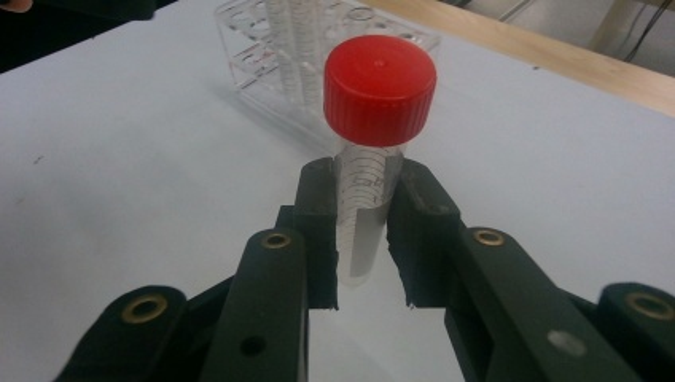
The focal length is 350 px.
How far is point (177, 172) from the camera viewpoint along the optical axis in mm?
262

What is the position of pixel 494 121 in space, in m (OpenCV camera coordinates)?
(0.131, -0.057, 0.287)

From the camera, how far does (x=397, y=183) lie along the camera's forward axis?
0.091m

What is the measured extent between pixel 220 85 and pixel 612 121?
0.343 metres

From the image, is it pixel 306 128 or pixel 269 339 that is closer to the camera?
pixel 269 339

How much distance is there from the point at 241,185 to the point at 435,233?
0.200 metres

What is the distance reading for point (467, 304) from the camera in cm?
7.2

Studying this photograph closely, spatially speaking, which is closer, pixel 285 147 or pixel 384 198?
pixel 384 198

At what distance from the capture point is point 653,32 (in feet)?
3.687

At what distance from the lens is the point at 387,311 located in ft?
0.643

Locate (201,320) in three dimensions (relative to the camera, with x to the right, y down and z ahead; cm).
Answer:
(-2.6, 2.5, 6.6)

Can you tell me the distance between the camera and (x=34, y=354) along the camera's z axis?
18.7 cm

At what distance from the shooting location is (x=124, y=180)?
25.9 cm

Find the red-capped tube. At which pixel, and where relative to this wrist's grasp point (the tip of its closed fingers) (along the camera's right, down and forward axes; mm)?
[374,144], offset (-2, -15, -49)

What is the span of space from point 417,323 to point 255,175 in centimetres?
15.2

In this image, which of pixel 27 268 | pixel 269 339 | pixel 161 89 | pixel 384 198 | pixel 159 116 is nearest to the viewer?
pixel 269 339

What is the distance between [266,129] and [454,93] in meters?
0.170

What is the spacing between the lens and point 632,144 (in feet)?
0.875
